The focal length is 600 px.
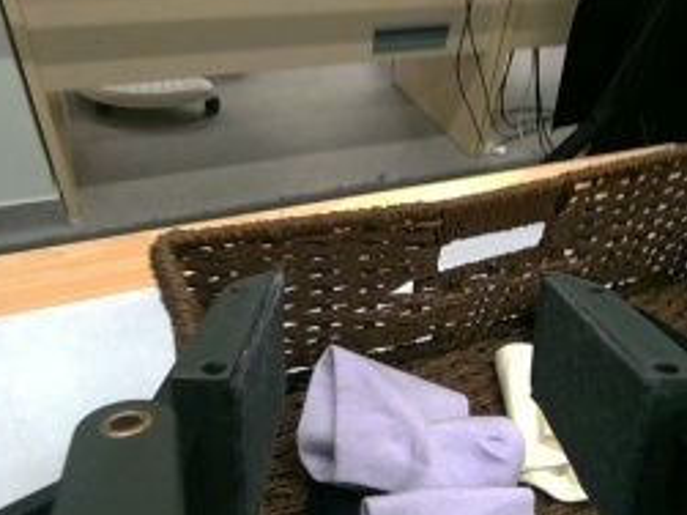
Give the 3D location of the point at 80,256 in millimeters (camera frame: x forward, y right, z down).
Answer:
(452, -200, -1)

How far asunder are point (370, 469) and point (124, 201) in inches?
55.91

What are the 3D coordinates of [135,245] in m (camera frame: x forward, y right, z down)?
(0.467, -0.163, -0.009)

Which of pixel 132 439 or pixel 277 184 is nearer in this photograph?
pixel 132 439

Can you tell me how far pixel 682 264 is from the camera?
44.0 centimetres

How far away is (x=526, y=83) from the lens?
1.903 metres

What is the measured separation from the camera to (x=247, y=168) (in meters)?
1.706

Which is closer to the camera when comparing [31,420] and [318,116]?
[31,420]

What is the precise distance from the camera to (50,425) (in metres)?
0.324

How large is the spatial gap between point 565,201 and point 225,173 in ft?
4.633

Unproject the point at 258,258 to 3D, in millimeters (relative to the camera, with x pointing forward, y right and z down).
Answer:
(290, -41, 1)

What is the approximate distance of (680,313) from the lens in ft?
1.366

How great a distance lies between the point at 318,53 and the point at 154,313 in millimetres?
1234

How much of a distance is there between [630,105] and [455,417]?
4.729 ft

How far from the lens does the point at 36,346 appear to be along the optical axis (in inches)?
14.47

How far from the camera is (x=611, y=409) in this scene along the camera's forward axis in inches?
3.08

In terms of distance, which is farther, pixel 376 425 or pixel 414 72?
pixel 414 72

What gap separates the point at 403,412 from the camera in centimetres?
29.0

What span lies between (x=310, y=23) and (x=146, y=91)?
2.039ft

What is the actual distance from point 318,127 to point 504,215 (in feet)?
5.358

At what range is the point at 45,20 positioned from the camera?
48.46 inches

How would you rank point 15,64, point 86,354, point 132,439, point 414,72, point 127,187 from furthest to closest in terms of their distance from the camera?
point 414,72, point 127,187, point 15,64, point 86,354, point 132,439

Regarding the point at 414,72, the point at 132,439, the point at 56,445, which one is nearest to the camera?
the point at 132,439
